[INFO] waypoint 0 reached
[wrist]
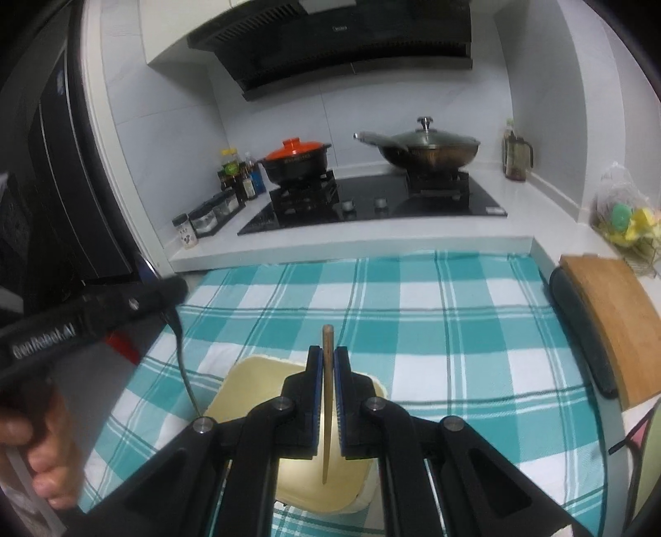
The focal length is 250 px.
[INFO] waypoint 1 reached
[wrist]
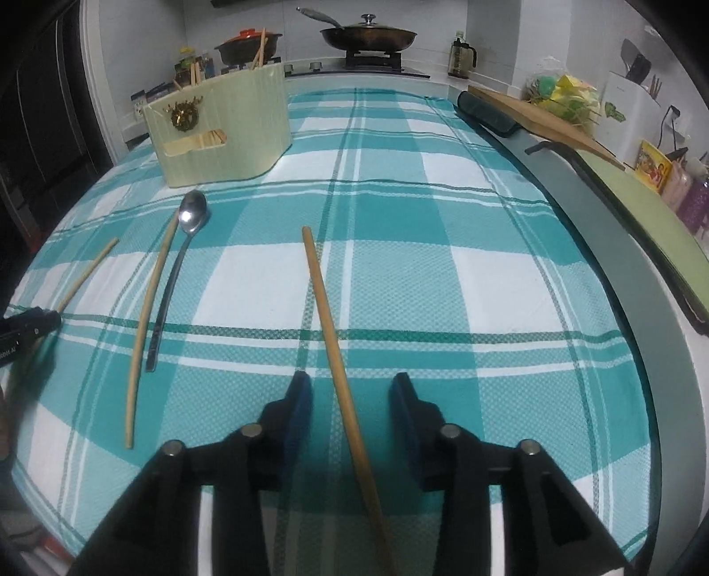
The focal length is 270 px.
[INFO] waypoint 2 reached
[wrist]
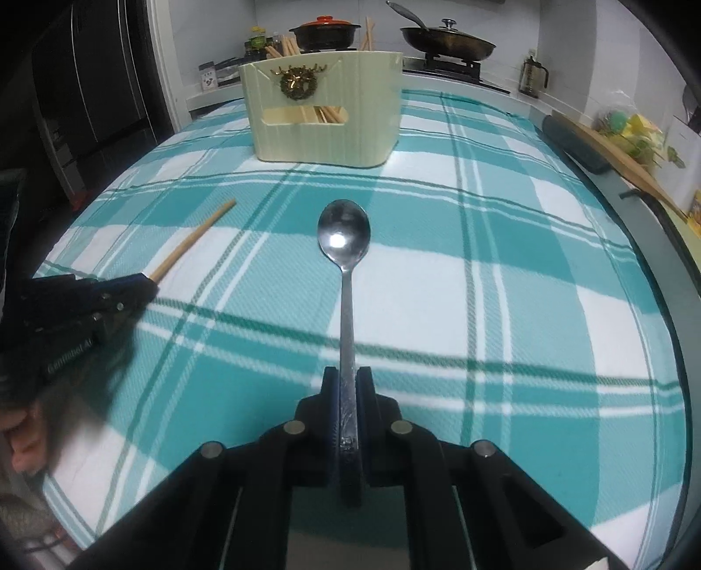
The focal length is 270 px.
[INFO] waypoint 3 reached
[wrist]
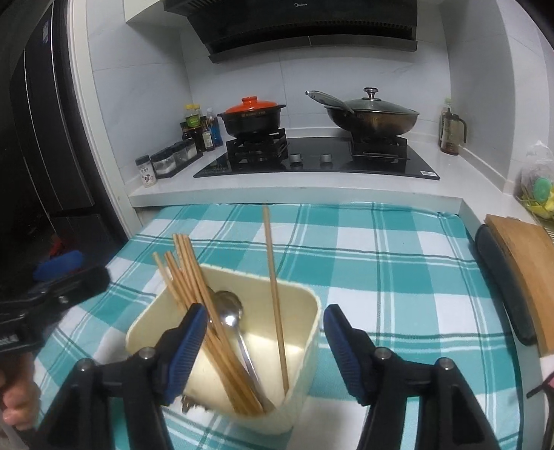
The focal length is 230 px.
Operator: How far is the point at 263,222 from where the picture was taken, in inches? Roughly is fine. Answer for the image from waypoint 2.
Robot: 8 inches.
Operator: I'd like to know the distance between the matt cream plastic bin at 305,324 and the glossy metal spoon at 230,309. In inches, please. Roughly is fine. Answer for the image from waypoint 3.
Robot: 3 inches.
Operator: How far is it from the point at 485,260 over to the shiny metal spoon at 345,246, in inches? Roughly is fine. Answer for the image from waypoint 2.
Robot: 4 inches.
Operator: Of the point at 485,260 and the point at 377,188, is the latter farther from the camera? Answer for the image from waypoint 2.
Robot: Yes.
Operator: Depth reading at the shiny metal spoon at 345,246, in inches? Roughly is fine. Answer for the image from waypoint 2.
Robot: 7 inches.
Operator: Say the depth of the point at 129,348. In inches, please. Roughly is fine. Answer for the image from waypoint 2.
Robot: 5 inches.
